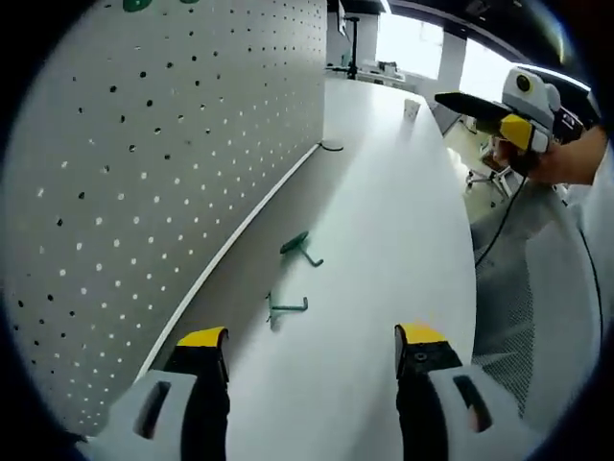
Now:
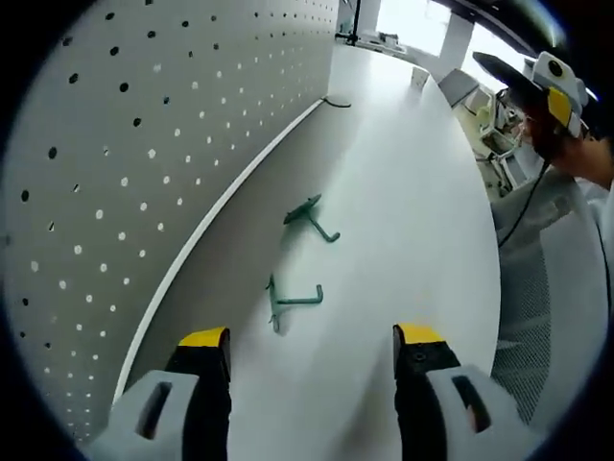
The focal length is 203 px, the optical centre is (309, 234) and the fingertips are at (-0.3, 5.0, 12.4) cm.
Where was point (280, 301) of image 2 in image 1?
[275, 307]
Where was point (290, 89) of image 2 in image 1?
[285, 137]
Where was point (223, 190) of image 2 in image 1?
[224, 240]
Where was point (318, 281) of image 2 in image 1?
[305, 295]
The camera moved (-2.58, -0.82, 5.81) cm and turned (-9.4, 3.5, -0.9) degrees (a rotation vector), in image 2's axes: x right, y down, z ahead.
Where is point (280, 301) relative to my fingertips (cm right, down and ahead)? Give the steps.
Same point in image 1: (275, 307)
Lens distortion: too large to triangulate
Estimated depth ≈ 15.0 cm
Right of the camera ≈ -2.3 cm
Down from the camera ≈ 5.2 cm
From the fingertips = (right, down, depth) − fingertips = (-2.3, 5.2, 15.0) − (-0.3, 5.0, 12.4) = (-2.0, 0.2, 2.6) cm
If I closed now, would that point be between the fingertips? no
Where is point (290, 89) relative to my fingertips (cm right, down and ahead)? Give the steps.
Same point in image 1: (285, 137)
Lens distortion: too large to triangulate
Estimated depth ≈ 22.0 cm
Right of the camera ≈ -2.6 cm
Down from the camera ≈ -19.2 cm
From the fingertips = (right, down, depth) − fingertips = (-2.6, -19.2, 22.0) − (-0.3, 5.0, 12.4) = (-2.3, -24.2, 9.6) cm
If I closed now, would that point be between the fingertips? no
